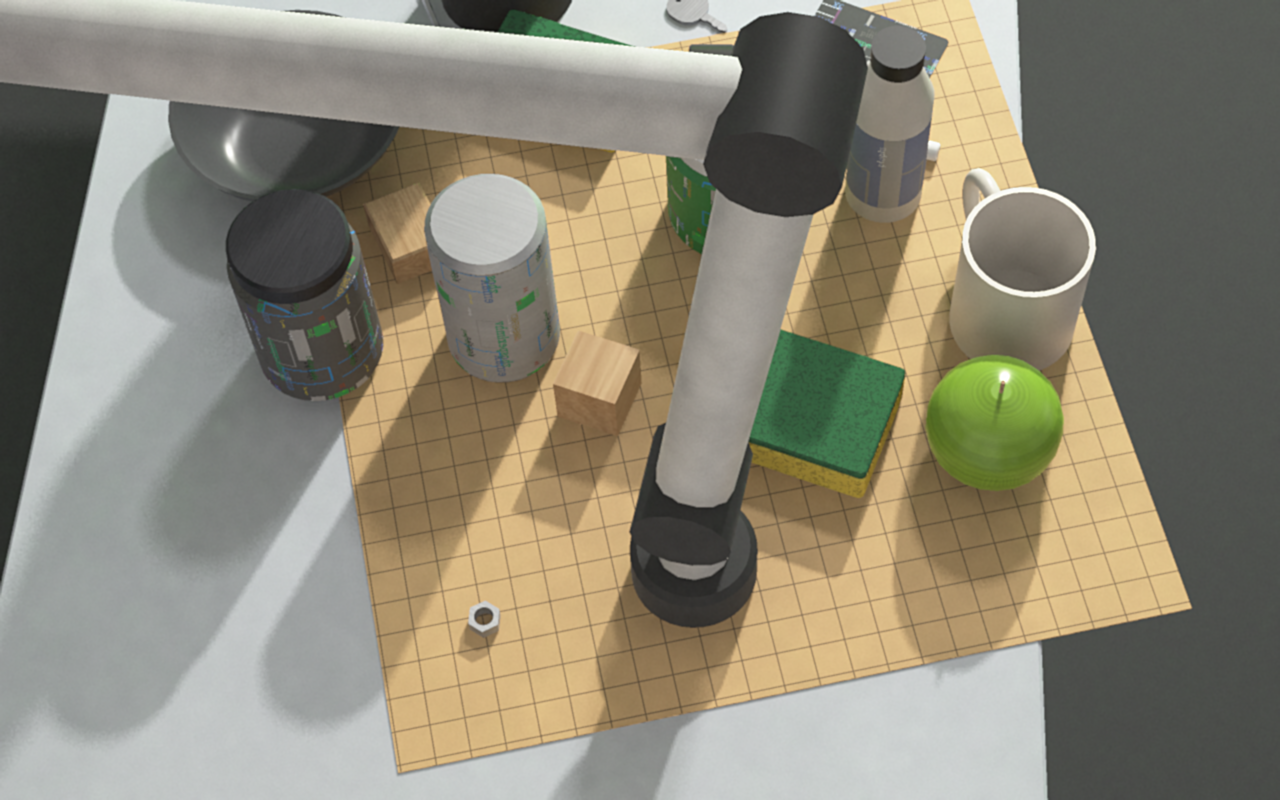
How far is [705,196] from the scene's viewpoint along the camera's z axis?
1.244m

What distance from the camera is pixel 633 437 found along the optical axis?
124.6cm

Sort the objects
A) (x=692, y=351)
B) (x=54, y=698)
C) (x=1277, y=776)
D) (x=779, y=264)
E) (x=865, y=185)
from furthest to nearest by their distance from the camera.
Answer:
(x=1277, y=776) > (x=865, y=185) > (x=54, y=698) > (x=692, y=351) > (x=779, y=264)

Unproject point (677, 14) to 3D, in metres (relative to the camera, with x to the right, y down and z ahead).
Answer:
(0.024, -0.246, 1.395)

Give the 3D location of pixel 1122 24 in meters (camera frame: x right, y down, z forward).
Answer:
(0.533, -0.415, 2.411)

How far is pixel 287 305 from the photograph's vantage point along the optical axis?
3.859 ft

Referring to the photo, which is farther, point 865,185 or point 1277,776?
point 1277,776

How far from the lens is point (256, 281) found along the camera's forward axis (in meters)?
1.165

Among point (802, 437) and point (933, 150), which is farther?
point (933, 150)

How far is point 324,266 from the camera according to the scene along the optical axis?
1168mm

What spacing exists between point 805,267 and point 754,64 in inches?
19.34

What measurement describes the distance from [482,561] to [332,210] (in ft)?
0.688

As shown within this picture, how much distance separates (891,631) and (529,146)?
0.387m

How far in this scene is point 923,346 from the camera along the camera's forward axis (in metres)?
1.269

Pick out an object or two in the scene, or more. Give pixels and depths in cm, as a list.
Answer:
- can [493, 276]: 116.5 cm
- nut [483, 610]: 119.1 cm

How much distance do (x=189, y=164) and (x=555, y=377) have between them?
0.840 feet

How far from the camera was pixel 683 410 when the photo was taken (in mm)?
1013

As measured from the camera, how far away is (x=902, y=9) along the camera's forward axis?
4.572 feet
